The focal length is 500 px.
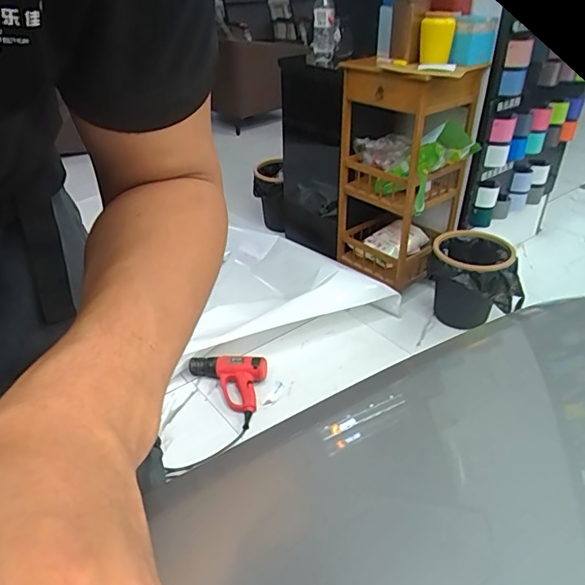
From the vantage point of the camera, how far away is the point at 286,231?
2.213 metres

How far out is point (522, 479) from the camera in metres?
1.187

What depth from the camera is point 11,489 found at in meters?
0.120

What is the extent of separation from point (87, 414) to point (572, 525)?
1.180 m

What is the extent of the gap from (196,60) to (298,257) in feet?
5.682

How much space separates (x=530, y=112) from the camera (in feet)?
4.907

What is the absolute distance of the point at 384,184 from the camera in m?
1.624

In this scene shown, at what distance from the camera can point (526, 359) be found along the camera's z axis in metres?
1.035

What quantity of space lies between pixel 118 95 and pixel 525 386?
3.429 ft

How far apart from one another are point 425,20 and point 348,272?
0.849 m

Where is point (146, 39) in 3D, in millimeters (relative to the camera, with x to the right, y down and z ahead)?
(-75, -131, 258)

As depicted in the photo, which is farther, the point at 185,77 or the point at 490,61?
the point at 490,61

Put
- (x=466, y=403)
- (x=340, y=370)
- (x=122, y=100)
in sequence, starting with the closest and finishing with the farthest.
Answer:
1. (x=122, y=100)
2. (x=466, y=403)
3. (x=340, y=370)

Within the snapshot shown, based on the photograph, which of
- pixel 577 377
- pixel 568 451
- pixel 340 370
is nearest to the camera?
pixel 577 377

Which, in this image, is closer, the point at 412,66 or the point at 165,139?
the point at 165,139

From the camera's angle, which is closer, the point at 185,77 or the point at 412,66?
the point at 185,77

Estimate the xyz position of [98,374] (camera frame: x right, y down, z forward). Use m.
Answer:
(-0.073, 0.031, 0.188)

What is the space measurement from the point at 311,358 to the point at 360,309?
0.292m

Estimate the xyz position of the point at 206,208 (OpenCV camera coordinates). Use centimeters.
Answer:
(-5.7, -5.6, 33.1)

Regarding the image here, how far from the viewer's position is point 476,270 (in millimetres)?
1647

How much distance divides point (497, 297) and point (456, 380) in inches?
16.00

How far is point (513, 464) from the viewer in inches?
47.59

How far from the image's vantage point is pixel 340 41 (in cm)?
170.9
